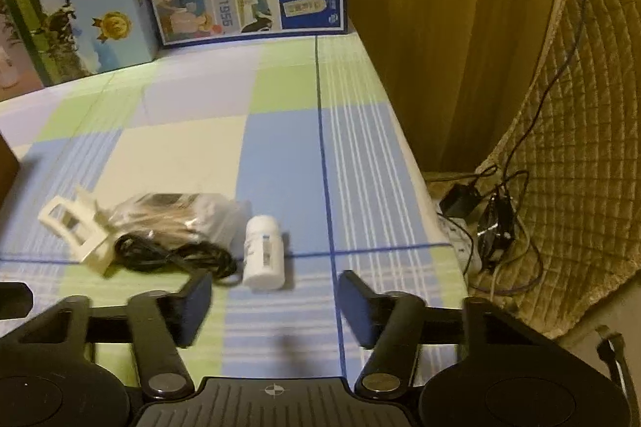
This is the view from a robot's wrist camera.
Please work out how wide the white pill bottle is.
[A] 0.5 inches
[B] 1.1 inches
[B] 1.1 inches

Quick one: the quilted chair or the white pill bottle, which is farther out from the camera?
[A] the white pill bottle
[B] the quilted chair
[B] the quilted chair

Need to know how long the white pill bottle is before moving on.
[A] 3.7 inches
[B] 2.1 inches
[B] 2.1 inches

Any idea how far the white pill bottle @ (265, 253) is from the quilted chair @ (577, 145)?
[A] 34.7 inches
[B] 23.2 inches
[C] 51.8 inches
[B] 23.2 inches

